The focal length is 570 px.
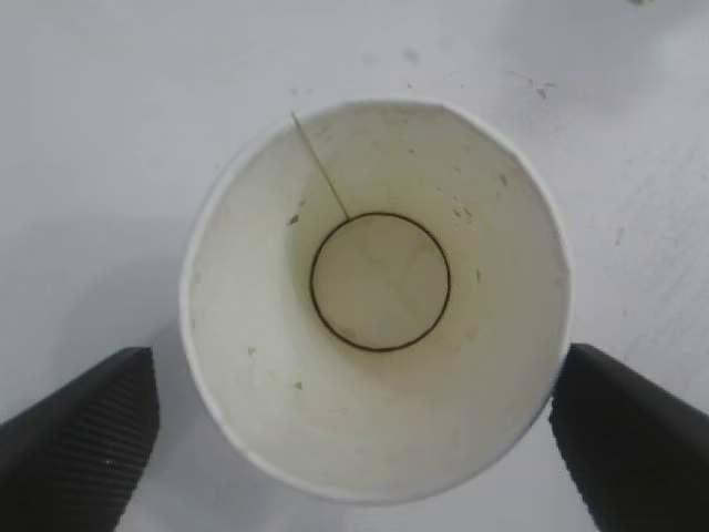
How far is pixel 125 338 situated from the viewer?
0.281 m

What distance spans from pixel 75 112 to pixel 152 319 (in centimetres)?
10.8

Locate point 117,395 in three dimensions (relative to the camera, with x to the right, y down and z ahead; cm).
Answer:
(-4.4, 2.6, 10.4)

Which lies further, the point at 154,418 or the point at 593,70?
the point at 593,70

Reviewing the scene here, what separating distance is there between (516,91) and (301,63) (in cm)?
10.4

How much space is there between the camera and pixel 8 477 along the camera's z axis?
0.241 feet

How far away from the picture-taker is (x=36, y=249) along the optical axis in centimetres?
28.5

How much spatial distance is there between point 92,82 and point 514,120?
205mm

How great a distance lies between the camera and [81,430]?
0.302 feet

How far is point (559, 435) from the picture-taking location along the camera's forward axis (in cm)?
12.3

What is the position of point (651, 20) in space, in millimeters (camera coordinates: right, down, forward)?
(134, -107, 267)

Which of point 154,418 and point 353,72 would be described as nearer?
point 154,418

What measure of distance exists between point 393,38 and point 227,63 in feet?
0.267

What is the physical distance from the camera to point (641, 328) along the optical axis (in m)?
0.260

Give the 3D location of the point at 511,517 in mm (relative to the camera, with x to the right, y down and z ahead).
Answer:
(67, 119, 258)

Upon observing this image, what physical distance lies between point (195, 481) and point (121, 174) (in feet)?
0.500

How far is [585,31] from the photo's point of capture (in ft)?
0.890

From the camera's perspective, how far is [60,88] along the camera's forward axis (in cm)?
28.1

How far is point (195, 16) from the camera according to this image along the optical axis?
27.5cm

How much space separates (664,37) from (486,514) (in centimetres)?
23.3
